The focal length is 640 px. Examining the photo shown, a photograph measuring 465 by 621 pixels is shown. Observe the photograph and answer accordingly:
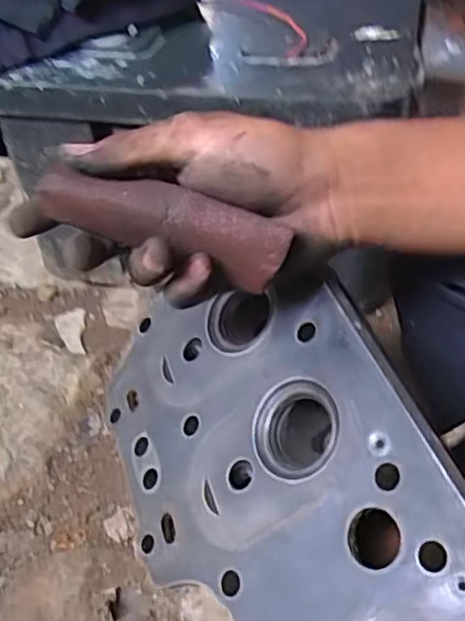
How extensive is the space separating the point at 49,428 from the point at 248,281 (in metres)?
0.293

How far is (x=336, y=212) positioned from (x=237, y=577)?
184mm

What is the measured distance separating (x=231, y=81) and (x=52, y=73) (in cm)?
15.2

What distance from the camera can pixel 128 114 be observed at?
505 millimetres

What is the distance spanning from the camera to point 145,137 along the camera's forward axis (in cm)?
28.8

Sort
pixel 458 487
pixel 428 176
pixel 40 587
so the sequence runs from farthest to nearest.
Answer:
pixel 40 587, pixel 428 176, pixel 458 487

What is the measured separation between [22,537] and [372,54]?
1.494 ft

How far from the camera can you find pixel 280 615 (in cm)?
29.9

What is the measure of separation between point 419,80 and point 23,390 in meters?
0.418

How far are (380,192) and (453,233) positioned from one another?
1.74 inches

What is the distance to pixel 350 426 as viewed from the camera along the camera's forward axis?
1.019 ft

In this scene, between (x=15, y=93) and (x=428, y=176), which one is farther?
(x=15, y=93)

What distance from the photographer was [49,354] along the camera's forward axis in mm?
595

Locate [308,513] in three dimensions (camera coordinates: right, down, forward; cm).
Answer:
(3.5, 9.5, 30.7)

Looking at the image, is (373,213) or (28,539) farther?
(28,539)

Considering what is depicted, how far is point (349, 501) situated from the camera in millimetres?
297

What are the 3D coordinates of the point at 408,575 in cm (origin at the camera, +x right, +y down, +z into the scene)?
(7.2, 10.8, 27.1)

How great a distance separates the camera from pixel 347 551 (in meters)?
0.290

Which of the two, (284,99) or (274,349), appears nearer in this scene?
(274,349)

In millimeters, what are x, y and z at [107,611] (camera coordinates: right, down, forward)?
(-79, 188, 409)

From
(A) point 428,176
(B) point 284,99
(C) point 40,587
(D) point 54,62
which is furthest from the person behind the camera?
(D) point 54,62

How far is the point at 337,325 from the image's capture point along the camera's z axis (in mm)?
333

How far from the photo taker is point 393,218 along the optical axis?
1.016ft
